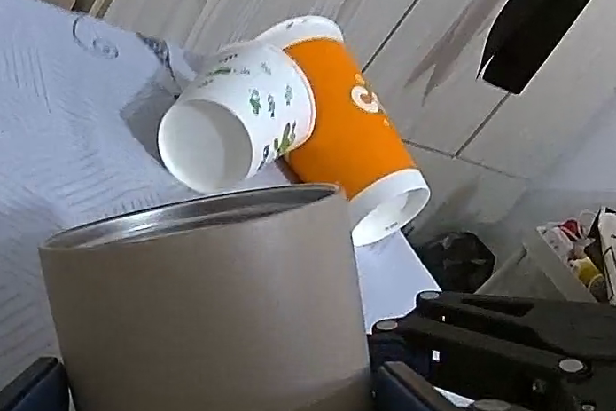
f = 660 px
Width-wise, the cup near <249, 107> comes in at 5.7 cm.
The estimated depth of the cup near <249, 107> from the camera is 32.1 cm.
